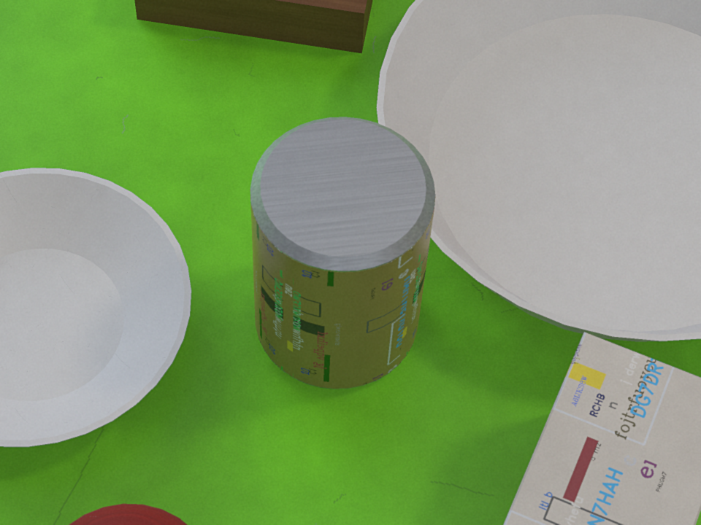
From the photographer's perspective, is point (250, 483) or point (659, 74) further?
point (659, 74)

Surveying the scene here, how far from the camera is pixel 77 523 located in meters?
0.62

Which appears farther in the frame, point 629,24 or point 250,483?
point 629,24

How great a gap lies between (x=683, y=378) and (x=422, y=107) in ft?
0.68

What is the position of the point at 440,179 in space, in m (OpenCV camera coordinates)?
(0.043, -0.040, 0.777)

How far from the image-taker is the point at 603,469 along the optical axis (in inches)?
24.60

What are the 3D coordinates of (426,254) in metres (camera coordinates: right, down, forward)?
(0.031, -0.003, 0.670)

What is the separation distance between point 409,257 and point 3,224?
0.21 metres

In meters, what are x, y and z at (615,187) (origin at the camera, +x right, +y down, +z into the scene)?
(0.127, -0.036, 0.777)

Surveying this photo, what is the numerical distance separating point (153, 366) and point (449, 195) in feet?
0.55

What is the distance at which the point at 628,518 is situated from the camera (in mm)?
615

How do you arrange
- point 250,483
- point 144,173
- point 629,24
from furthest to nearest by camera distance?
point 629,24
point 144,173
point 250,483

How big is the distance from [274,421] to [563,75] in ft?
0.78

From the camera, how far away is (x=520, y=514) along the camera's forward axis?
0.61 m

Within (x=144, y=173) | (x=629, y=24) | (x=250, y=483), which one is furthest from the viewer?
(x=629, y=24)

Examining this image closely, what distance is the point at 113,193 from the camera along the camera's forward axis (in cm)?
74.3

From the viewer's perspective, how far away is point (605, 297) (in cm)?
74.5

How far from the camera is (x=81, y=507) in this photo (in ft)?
2.26

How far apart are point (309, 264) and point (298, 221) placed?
0.02 metres

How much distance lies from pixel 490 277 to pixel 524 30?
15.4cm

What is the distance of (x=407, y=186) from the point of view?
64.6 cm

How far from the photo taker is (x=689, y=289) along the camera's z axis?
74.9 centimetres
